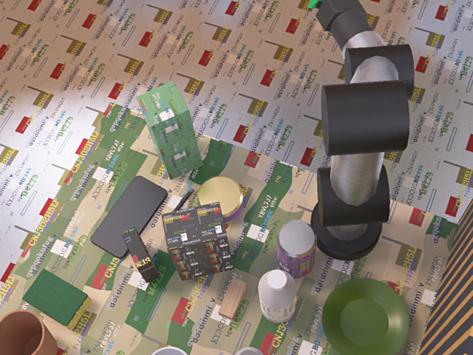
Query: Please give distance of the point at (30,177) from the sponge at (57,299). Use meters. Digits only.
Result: 1.2
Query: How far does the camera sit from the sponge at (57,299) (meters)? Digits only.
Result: 1.2
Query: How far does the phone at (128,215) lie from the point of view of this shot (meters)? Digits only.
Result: 1.3
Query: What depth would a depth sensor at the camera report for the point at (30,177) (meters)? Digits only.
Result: 2.3
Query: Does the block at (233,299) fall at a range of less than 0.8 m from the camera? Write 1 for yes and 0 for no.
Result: 0
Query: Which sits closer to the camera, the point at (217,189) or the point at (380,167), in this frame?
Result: point at (380,167)
